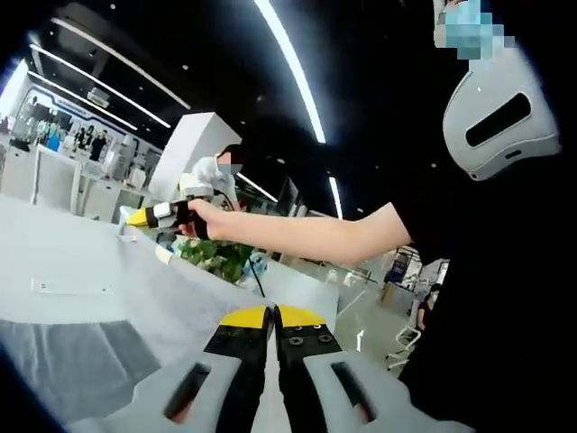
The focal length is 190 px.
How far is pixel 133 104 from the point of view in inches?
123.38

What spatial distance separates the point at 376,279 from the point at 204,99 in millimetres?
6337

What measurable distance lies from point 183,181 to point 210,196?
0.062 meters

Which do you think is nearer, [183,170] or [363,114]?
[363,114]

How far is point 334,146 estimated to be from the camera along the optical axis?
3001 mm

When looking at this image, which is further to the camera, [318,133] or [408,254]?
[408,254]

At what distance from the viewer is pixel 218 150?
337.2 cm

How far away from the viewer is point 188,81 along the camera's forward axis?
2.337 m

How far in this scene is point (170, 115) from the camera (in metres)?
3.640

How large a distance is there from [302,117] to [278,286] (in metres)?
2.491

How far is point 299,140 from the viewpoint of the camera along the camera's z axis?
322.7 centimetres

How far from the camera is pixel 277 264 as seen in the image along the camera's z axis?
69.28 inches

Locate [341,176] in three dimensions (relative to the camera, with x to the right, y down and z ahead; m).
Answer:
(1.348, -0.932, 3.923)

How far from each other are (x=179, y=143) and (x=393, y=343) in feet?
16.936

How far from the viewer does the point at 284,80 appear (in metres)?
1.989

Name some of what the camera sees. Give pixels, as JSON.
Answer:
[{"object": "table", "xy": [54, 261]}]

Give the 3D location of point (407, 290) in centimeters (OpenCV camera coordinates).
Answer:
(367.8, 201.2, 426.6)

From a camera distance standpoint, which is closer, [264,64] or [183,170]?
[264,64]
